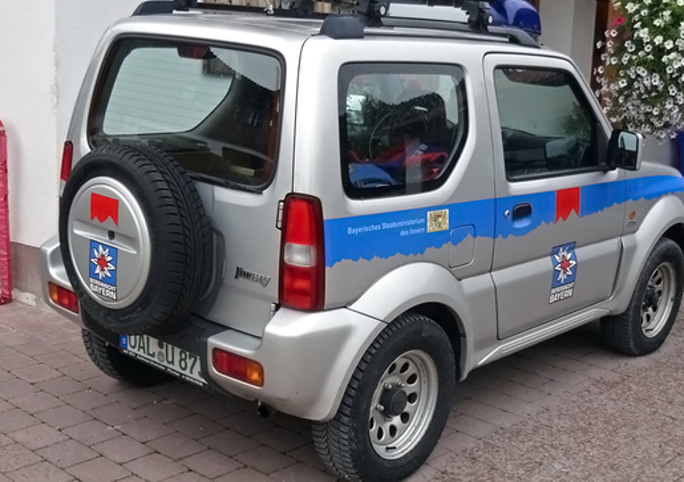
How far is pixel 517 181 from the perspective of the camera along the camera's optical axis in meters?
4.13

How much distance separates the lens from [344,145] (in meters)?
3.32

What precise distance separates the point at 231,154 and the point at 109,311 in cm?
80

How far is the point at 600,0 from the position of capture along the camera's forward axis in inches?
392

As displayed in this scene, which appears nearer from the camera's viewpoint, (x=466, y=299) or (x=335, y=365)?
(x=335, y=365)

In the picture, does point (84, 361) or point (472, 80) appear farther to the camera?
point (84, 361)

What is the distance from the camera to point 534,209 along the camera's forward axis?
13.8 ft

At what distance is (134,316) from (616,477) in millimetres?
2225

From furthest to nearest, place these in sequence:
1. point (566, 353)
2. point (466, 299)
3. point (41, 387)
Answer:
point (566, 353) > point (41, 387) > point (466, 299)

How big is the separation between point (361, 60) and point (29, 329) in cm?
321

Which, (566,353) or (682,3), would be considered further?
(682,3)

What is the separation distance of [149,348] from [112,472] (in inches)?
22.1

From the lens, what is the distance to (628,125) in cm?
750

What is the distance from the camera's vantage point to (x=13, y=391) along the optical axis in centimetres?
456

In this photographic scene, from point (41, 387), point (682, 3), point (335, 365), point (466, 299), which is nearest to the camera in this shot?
point (335, 365)

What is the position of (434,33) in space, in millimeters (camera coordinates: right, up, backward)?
(418, 931, -3903)

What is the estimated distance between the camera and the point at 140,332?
340 cm

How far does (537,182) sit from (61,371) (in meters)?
2.78

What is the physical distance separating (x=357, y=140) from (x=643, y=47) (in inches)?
182

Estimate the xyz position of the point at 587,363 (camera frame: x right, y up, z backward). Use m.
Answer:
(1.55, -0.77, -5.45)

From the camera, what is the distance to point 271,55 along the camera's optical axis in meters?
3.32

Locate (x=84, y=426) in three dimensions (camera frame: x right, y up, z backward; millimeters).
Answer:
(-1225, -884, -4164)

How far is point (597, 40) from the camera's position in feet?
33.6
